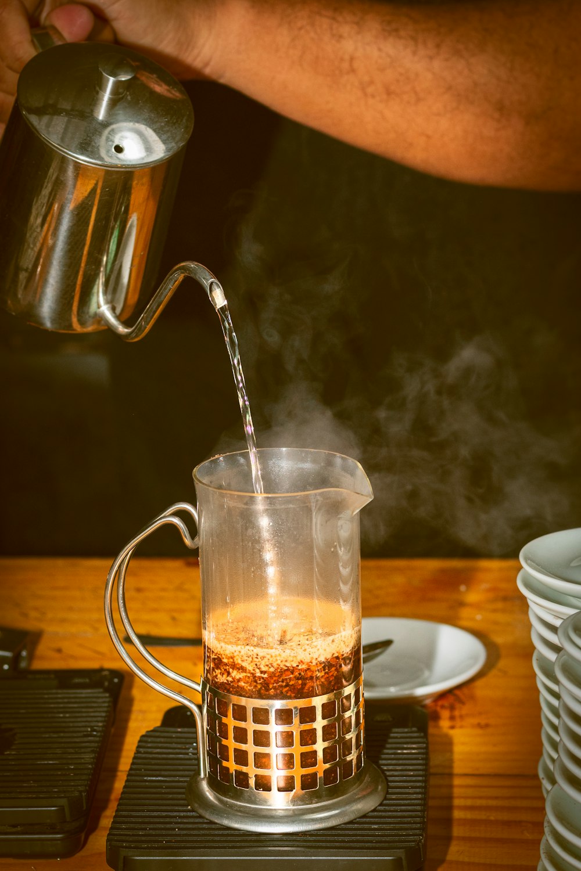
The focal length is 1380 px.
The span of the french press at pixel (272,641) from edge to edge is 12 centimetres.
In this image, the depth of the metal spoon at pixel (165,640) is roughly 91 centimetres.
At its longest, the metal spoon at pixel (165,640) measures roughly 17 centimetres.
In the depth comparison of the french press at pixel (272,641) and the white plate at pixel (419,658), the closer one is the french press.
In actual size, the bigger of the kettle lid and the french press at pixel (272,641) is the french press.
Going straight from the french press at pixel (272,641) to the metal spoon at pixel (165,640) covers 26 centimetres.
